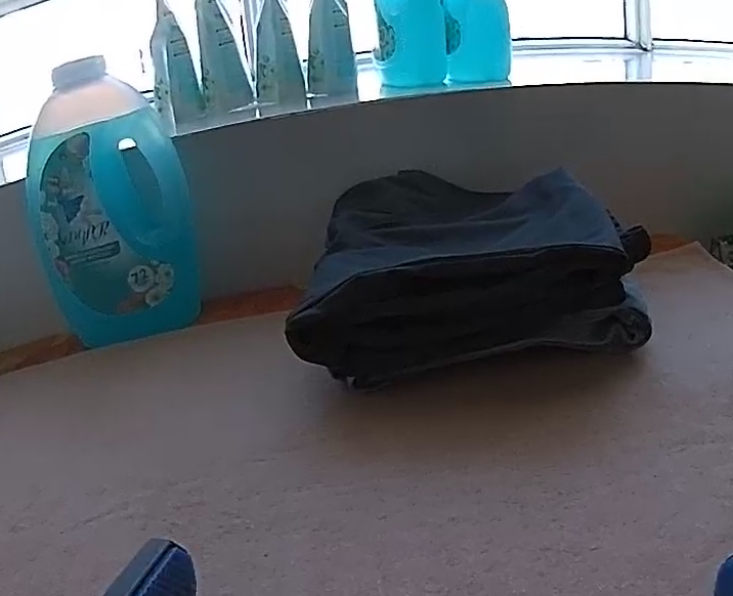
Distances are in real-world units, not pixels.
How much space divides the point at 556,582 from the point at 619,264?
8.66 inches

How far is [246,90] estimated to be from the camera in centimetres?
76.7

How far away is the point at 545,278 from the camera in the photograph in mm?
408

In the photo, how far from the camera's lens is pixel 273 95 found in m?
0.75

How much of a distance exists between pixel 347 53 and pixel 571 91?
274 millimetres

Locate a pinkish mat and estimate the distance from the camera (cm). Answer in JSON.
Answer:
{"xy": [448, 564], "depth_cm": 29.4}

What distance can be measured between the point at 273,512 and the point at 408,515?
0.261 ft

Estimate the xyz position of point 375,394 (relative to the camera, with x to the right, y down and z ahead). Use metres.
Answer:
(0.006, 0.069, 0.454)

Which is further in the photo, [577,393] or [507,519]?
[577,393]

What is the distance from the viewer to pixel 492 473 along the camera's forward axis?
0.35 m

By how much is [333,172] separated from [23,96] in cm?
107.1

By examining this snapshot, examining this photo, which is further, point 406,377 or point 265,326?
point 265,326

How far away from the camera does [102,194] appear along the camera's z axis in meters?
0.56

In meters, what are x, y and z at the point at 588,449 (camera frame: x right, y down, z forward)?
(0.134, 0.091, 0.362)

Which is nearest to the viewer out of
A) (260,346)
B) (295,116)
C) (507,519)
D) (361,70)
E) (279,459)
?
(507,519)

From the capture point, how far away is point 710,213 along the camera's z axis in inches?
28.12

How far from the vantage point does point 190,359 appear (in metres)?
0.55

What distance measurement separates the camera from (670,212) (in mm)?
710
